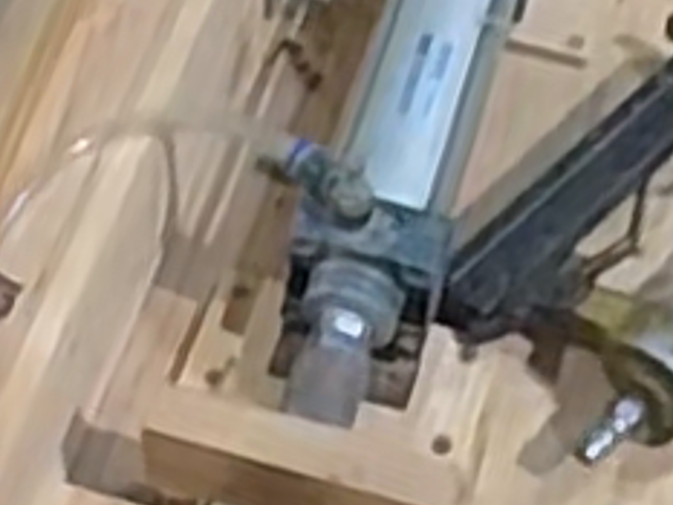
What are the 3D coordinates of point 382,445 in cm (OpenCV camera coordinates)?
(1.6, 7.1, 64.4)

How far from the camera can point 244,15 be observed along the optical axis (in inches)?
32.22

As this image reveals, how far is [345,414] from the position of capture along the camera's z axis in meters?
0.662

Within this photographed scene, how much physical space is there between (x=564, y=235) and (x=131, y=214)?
18.8 cm

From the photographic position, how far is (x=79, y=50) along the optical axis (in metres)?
0.720

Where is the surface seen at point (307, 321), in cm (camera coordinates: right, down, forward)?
(-1.2, 2.8, 69.5)

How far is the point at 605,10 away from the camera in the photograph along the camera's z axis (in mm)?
853

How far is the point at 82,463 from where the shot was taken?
0.706 m

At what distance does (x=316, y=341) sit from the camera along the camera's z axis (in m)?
0.679

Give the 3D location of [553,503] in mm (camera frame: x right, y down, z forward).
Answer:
(85, 99, 706)

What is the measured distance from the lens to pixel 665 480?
2.347 ft

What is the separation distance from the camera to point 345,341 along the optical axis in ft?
2.227

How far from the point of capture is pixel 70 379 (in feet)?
2.218
